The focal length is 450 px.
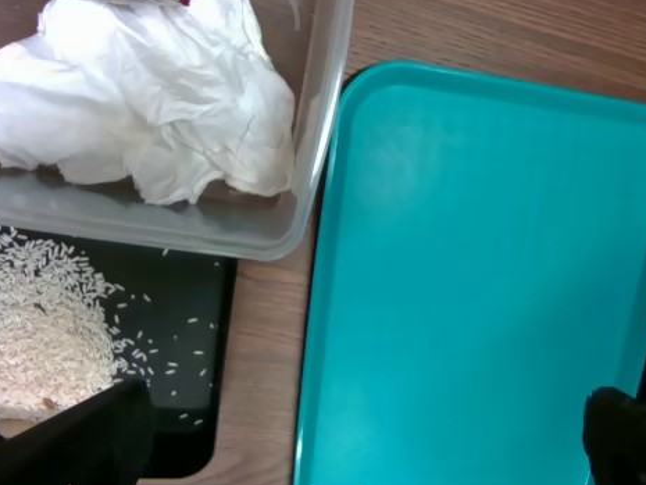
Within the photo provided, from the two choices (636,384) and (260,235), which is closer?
(260,235)

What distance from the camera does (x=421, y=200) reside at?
0.339 meters

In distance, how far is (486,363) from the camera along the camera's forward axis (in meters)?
0.372

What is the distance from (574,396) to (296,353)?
25.6cm

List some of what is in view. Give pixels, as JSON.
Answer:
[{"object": "clear tub", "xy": [321, 132]}]

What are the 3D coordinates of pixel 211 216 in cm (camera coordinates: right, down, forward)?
(-6.8, -1.7, 29.1)

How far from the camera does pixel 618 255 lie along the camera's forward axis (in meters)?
0.361

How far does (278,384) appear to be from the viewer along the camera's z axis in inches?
14.29

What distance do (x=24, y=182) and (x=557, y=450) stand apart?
47.3cm

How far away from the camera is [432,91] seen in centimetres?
32.3

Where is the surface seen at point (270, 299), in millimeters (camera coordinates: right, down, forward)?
(-39, 43, 348)

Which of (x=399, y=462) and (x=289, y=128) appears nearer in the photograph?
(x=289, y=128)

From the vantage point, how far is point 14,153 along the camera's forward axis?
29.7 cm

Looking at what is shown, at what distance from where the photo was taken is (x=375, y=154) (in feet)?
1.081

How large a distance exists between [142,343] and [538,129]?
0.339 m

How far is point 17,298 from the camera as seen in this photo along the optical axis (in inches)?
12.95

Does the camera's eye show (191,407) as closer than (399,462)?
Yes

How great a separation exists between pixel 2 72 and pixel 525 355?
42.0 centimetres
